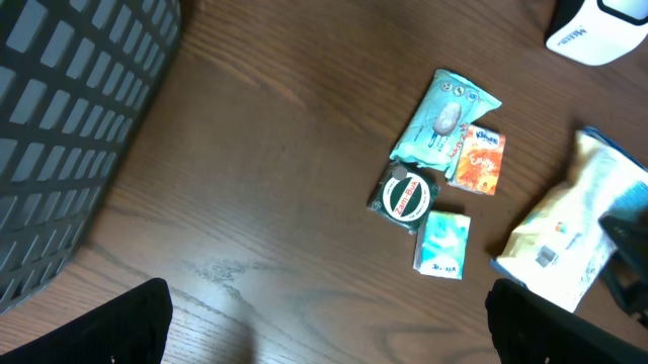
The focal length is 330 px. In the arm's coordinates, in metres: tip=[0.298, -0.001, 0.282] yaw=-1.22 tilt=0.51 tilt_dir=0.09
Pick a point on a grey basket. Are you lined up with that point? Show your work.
Grey basket: at (88, 49)
Spot straight below the gripper: (289, 219)
Offset right in the image: about -0.137 m
Offset up in the image: about 0.121 m
Image right, in the arm's axes = (cos(yaw), sin(yaw)) = (cos(-1.22), sin(-1.22)) = (0.344, -0.939)
Image up, in the arm's axes = (-sin(yaw), cos(yaw)) = (0.939, 0.344)
Move = offset right * image right + offset up * image up = -0.137 * (0.344, -0.939) + 0.121 * (0.939, 0.344) = (0.066, 0.170) m
Goal = tip + move = (0.298, -0.001) + (0.066, 0.170) = (0.364, 0.169) m
Length of the move = sqrt(0.066^2 + 0.170^2) = 0.182 m
Lined up (within 0.02 m)? 0.182 >= 0.02, so no
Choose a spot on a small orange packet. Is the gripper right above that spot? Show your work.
Small orange packet: at (476, 176)
Spot straight below the gripper: (289, 219)
Offset right in the image: about 0.213 m
Offset up in the image: about 0.054 m
Image right, in the arm's axes = (cos(yaw), sin(yaw)) = (cos(-1.22), sin(-1.22)) = (0.344, -0.939)
Image up, in the arm's axes = (-sin(yaw), cos(yaw)) = (0.939, 0.344)
Move = offset right * image right + offset up * image up = 0.213 * (0.344, -0.939) + 0.054 * (0.939, 0.344) = (0.124, -0.181) m
Goal = tip + move = (0.298, -0.001) + (0.124, -0.181) = (0.422, -0.182) m
Length of the move = sqrt(0.124^2 + (-0.181)^2) = 0.219 m
Lined up (within 0.02 m)? 0.219 >= 0.02, so no
